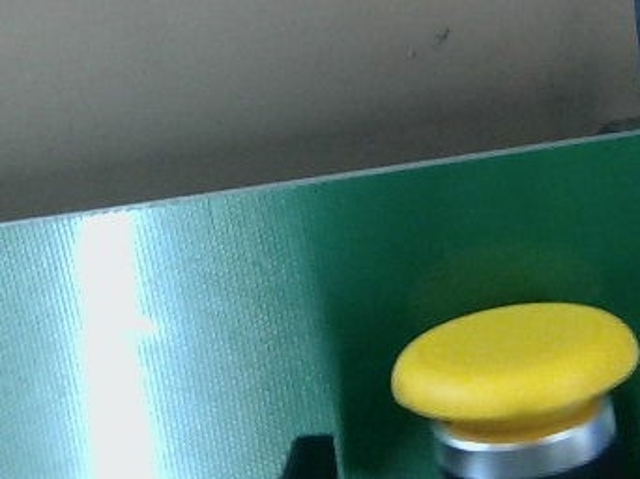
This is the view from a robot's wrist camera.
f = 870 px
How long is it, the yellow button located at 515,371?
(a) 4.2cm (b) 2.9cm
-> (a) 4.2cm
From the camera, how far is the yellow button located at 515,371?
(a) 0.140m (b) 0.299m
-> (a) 0.140m
